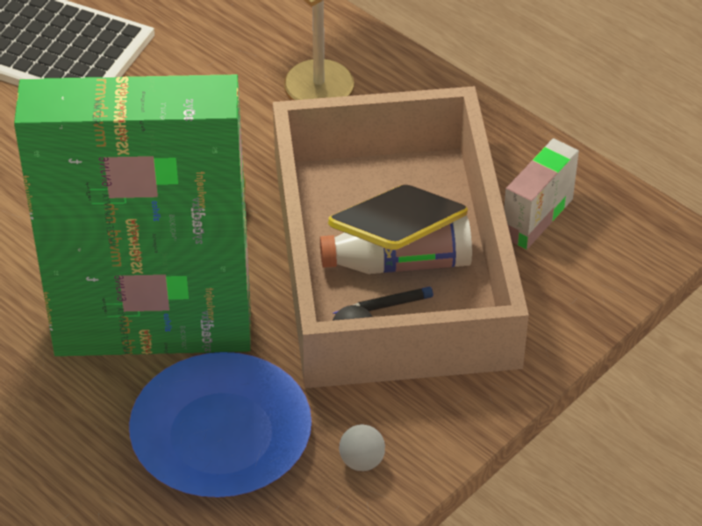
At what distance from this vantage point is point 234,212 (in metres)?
1.629

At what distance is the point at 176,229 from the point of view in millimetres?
1642

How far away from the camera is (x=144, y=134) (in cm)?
155.8

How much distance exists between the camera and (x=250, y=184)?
191.2cm

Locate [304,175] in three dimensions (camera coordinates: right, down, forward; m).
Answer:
(-0.047, -0.087, 1.916)

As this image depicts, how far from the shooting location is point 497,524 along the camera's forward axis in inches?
107.91

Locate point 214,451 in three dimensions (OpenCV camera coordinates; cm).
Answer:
(-11.9, 16.5, 168.5)

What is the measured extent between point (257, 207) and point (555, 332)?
32.4 centimetres

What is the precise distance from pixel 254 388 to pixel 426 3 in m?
1.891

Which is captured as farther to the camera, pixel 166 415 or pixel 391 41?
pixel 391 41

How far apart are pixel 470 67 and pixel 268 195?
154.6 centimetres

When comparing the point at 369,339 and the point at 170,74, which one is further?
the point at 170,74

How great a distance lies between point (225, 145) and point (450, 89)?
38.9 centimetres

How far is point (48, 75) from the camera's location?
78.51 inches

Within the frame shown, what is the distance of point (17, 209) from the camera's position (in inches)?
74.35

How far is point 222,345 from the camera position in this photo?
5.769ft

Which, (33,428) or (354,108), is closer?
(33,428)

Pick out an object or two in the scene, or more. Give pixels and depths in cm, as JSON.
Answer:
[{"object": "pen", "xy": [396, 299], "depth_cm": 179.4}, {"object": "ball", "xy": [361, 447], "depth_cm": 164.9}]
